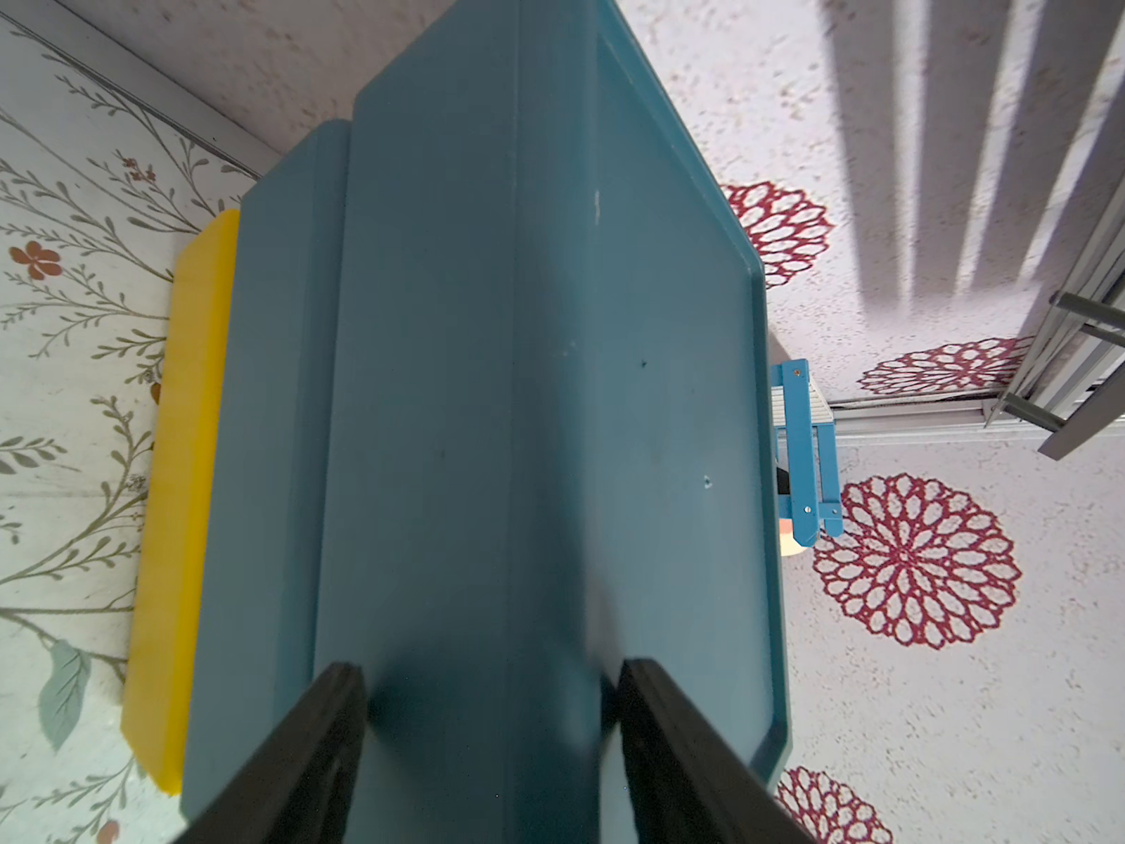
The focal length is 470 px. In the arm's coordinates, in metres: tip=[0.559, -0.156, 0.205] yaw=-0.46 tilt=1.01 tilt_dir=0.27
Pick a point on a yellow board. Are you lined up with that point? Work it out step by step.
Yellow board: at (158, 687)
Where the gripper would land, going straight down: (503, 684)
Error right in the image ≈ -0.020 m
Error up in the image ≈ -0.030 m
Image right, in the arm's axes = (cos(yaw), sin(yaw)) = (cos(-0.46), sin(-0.46)) = (0.896, -0.444)
Image up, in the arm's axes = (-sin(yaw), cos(yaw)) = (0.444, 0.896)
Move = error right × image right + error up × image up = -0.020 × (0.896, -0.444) + (-0.030) × (0.444, 0.896) = (-0.031, -0.018) m
Goal = tip + move = (0.559, -0.156) + (-0.031, -0.018) = (0.528, -0.174) m
Distance to move = √((-0.031)² + (-0.018)²) = 0.036 m
Lined up (within 0.02 m)? 0.036 ≥ 0.02, so no
